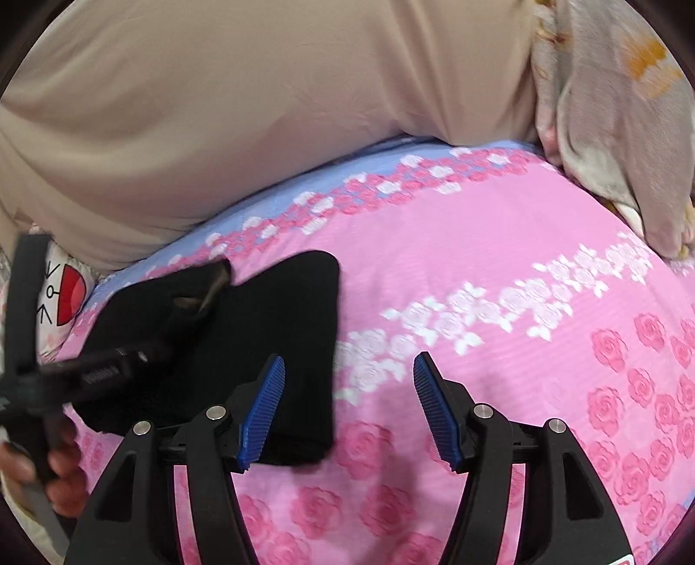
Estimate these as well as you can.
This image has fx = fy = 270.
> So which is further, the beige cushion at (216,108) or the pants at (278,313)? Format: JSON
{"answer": "beige cushion"}
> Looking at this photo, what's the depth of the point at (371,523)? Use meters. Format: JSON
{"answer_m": 0.107}
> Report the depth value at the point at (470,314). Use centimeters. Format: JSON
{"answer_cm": 18.8}
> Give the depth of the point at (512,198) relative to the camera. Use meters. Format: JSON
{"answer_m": 0.277}
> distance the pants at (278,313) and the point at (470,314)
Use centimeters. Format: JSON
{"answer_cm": 15.0}
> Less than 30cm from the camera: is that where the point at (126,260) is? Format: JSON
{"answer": false}
